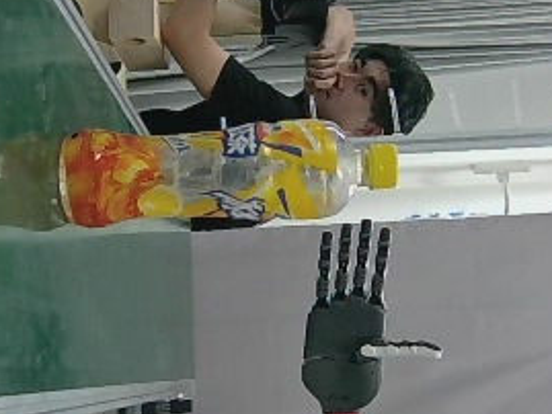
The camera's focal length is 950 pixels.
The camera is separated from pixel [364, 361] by 126 cm.
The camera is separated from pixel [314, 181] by 65 cm.
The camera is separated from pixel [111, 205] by 63 cm.
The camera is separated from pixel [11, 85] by 51 cm.
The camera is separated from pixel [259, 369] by 168 cm.
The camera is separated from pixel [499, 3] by 299 cm.
